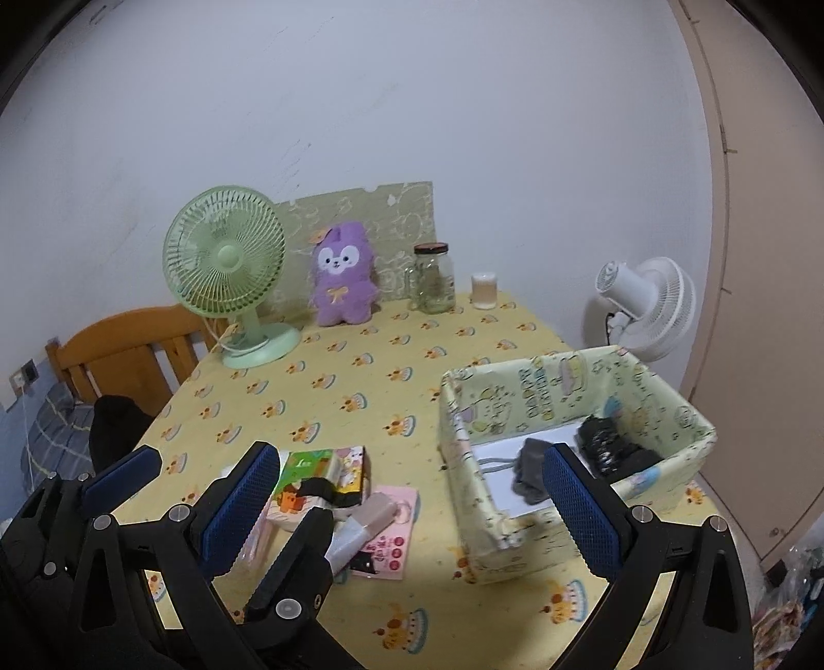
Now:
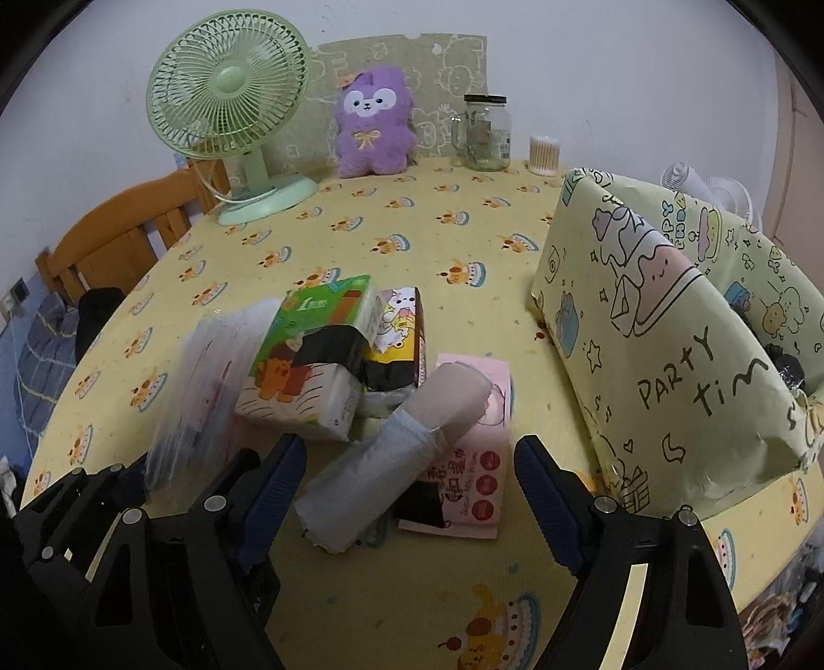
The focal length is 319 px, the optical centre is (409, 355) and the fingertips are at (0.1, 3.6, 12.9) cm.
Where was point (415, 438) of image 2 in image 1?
[357, 531]
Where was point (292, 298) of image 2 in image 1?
[292, 458]
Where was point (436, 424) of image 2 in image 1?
[366, 525]
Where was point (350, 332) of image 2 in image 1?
[324, 481]
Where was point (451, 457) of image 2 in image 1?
[378, 540]
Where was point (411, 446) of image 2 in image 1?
[355, 535]
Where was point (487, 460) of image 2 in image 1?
[397, 541]
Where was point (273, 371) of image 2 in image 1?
[286, 498]
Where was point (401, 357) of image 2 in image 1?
[353, 489]
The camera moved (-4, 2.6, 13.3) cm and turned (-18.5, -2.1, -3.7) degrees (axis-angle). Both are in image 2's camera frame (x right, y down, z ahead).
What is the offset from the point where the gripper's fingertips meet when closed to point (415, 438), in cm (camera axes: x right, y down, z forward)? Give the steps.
Match in image 1: (357, 531)
Lens distortion: too large to triangulate
Estimated depth ≈ 11.5 cm
Right of the camera = (x − centre x) × depth ÷ focal length = (415 − 409) × 11.5 ÷ 319 = 0.2 cm
Down from the camera = (y − centre y) × depth ÷ focal length = (438 − 355) × 11.5 ÷ 319 = 3.0 cm
Offset = (right, down, depth) − fingertips = (0.2, 3.0, 11.5) − (0.1, 3.6, 12.9) = (0.1, -0.6, -1.4) cm
Between the fingers? yes
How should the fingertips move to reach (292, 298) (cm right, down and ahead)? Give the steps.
Match in image 1: (292, 458)
Lens distortion: too large to triangulate
Estimated depth ≈ 14.7 cm
Right of the camera ≈ -5.8 cm
Down from the camera ≈ -2.8 cm
Offset = (right, down, depth) − fingertips = (-5.8, -2.8, 14.7) − (0.1, 3.6, 12.9) = (-5.9, -6.4, 1.8) cm
Between the fingers? no
